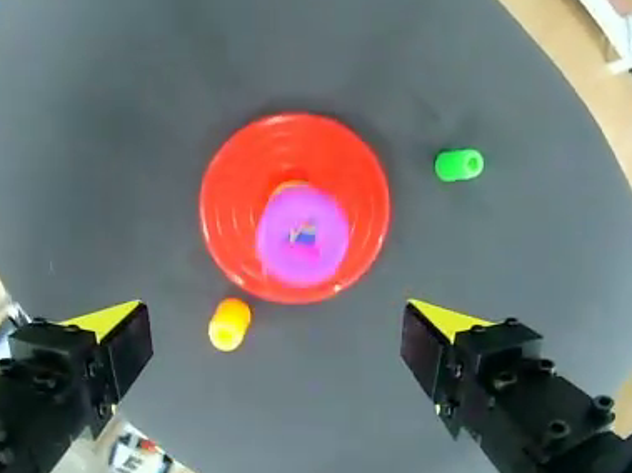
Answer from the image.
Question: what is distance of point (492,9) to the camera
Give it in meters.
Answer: 0.309 meters.

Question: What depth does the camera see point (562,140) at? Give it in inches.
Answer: 13.3 inches.

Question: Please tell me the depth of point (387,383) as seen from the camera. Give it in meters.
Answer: 0.358 meters.

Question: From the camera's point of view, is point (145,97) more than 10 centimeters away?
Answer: Yes.

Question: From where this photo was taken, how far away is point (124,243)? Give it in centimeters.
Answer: 31.6 centimeters.

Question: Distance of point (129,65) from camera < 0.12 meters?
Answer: No.

